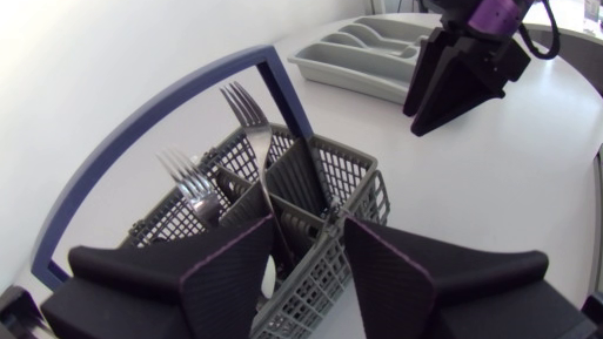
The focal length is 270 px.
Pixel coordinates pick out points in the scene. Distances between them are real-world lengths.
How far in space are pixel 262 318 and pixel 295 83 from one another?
0.491 metres

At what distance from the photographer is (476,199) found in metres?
0.260

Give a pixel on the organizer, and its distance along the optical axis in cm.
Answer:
(355, 53), 48.2 cm

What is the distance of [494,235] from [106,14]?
32.33 inches

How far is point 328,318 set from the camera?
22.5 centimetres

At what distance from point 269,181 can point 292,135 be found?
4.4cm

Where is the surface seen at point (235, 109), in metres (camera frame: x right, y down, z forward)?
(-0.050, -0.045, 0.192)

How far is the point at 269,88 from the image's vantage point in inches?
7.40

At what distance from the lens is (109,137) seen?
112 millimetres

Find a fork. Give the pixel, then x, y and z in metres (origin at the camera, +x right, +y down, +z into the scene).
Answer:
[252, 122], at (-0.037, -0.035, 0.196)

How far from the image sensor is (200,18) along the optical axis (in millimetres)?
610

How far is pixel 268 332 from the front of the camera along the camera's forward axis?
0.474ft

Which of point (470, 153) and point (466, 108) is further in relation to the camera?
point (470, 153)

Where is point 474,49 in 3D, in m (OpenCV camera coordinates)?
(0.113, -0.077, 0.135)

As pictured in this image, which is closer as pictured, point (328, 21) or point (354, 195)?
point (354, 195)

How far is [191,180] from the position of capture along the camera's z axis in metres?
0.173

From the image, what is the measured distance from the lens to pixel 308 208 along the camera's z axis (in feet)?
0.845
